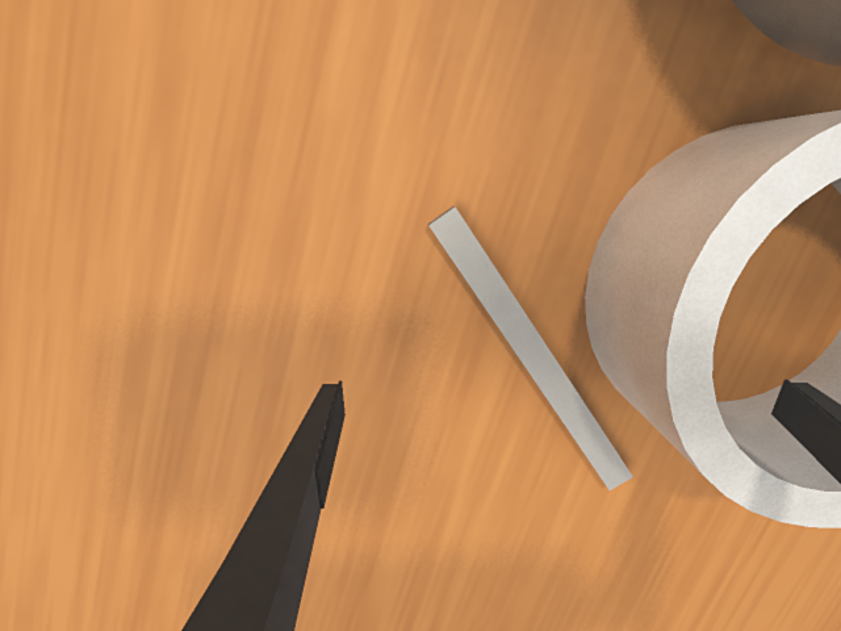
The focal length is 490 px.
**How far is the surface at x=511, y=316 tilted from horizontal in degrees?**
0

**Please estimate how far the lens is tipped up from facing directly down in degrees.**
16

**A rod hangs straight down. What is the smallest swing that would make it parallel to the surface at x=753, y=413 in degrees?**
0

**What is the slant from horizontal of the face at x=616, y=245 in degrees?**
90

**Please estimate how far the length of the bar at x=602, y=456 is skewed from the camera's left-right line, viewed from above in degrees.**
55

